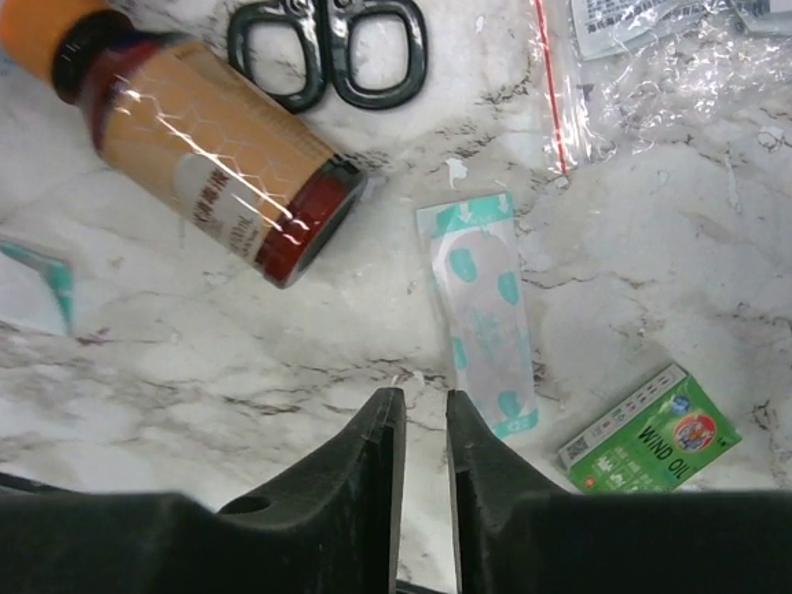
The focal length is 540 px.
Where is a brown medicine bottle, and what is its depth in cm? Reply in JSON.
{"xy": [175, 120], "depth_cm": 13.8}
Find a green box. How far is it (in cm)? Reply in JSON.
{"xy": [667, 432], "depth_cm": 18.7}
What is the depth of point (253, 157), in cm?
14.2
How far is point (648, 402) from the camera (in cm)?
18.9
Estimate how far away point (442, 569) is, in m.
0.24
